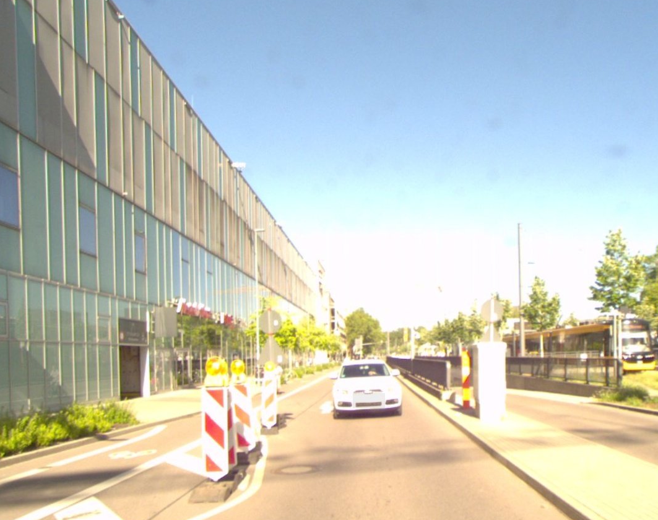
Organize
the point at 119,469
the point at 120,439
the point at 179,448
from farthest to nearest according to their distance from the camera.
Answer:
the point at 120,439 → the point at 179,448 → the point at 119,469

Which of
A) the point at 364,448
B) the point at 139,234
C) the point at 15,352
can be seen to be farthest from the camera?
the point at 139,234

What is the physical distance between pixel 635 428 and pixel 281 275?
2299 inches

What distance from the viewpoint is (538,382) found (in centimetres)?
2593

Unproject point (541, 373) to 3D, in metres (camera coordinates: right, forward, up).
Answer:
(10.52, 26.08, -5.54)

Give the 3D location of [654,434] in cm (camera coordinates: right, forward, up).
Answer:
(650, 1012, -343)

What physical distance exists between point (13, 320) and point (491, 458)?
16.2 m

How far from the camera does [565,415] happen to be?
47.1 ft

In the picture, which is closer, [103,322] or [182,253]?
[103,322]

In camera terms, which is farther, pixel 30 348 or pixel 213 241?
pixel 213 241

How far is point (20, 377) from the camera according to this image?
18.6 meters

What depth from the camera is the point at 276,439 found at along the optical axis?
1231cm

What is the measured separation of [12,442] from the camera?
1071 cm

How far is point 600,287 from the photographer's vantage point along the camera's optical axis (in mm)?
20878

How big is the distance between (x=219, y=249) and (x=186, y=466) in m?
33.7

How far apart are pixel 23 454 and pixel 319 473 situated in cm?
627

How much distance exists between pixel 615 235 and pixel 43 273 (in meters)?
20.5

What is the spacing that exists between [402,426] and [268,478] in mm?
5967

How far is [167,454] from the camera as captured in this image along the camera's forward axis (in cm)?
1102

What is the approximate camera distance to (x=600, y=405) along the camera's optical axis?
1599 centimetres

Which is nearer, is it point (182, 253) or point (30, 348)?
point (30, 348)

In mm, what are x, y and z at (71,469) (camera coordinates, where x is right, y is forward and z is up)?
(-4443, 9892, -3702)

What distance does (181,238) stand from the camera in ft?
114
